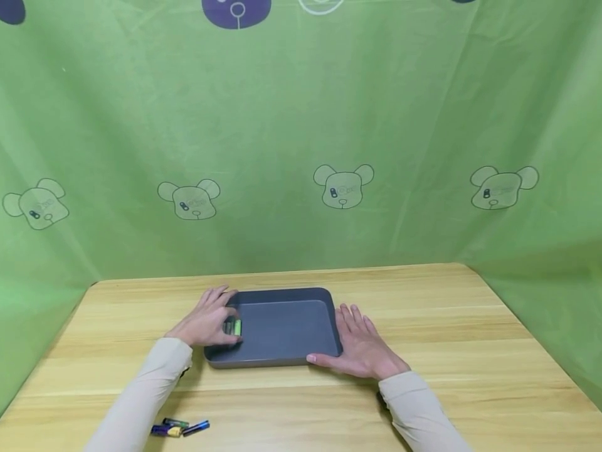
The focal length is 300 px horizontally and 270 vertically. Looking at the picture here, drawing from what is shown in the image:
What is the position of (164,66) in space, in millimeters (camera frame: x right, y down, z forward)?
(-207, -270, 440)

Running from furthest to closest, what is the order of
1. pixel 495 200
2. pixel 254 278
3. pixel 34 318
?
pixel 254 278 → pixel 495 200 → pixel 34 318

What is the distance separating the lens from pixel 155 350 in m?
0.472

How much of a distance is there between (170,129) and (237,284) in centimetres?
43.9

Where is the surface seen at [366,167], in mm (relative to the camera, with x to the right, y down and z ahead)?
(129, -131, 622)

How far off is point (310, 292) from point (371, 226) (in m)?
0.225

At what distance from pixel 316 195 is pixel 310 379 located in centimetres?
39.6

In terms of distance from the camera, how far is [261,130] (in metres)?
0.542

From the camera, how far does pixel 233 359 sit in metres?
0.585

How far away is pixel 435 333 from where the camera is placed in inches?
25.99

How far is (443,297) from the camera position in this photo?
0.741m

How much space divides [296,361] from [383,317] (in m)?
0.219

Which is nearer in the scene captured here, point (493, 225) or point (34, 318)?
point (34, 318)

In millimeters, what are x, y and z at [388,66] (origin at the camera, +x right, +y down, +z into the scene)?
(138, -284, 502)

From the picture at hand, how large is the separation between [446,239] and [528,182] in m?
0.207

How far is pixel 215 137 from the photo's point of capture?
53.1cm

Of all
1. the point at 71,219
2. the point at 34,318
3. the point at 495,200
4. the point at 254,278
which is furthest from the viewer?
the point at 254,278

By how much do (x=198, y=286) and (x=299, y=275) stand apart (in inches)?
10.42

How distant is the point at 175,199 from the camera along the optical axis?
601mm

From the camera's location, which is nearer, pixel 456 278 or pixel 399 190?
pixel 399 190

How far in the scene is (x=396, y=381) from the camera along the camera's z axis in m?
0.471

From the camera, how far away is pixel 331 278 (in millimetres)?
793

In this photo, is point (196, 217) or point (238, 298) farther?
point (238, 298)
